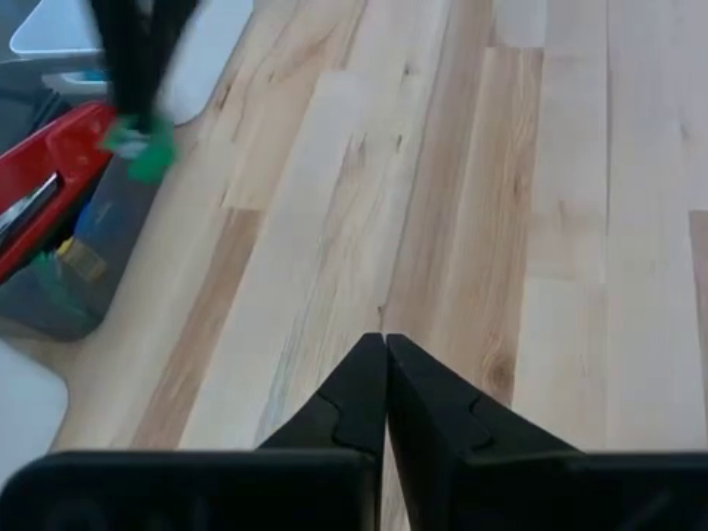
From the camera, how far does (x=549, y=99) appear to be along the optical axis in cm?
34.5

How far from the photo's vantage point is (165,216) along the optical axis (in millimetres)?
355

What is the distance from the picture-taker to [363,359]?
90 millimetres

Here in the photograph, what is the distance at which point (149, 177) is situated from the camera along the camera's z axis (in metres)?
0.192

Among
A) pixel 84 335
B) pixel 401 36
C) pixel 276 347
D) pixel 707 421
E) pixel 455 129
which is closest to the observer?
pixel 707 421

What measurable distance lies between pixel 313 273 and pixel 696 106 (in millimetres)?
276

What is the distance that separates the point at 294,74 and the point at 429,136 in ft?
0.465

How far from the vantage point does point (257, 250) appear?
325 millimetres

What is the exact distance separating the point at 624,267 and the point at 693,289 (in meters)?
0.035

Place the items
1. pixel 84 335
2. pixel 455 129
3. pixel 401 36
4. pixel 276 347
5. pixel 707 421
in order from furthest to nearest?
pixel 401 36 → pixel 455 129 → pixel 84 335 → pixel 276 347 → pixel 707 421

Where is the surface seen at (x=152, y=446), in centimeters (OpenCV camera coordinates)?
(-11.6, 10.4, 26.9)

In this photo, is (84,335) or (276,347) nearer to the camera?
(276,347)

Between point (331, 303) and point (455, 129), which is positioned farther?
point (455, 129)

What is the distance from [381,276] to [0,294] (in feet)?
0.689

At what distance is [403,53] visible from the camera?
397mm

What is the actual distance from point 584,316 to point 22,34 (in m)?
0.453

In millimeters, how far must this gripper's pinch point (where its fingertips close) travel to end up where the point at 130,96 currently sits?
142

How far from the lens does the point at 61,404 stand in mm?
285

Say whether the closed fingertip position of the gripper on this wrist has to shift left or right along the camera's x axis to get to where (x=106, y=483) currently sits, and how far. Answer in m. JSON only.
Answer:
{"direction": "left", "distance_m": 0.026}

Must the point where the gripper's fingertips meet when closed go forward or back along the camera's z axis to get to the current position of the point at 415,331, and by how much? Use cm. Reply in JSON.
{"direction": "forward", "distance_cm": 16.7}

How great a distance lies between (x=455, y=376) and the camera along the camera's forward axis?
82 mm

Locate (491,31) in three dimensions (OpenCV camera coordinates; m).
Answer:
(0.112, -0.191, 0.392)

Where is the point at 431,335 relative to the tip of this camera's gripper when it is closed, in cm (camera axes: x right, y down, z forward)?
(3.7, 2.0, 16.4)

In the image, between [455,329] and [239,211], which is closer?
[455,329]

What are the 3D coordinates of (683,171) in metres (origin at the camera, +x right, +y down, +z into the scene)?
(0.203, -0.058, 0.297)

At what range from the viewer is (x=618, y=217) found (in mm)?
289

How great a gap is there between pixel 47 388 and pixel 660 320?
34.7 cm
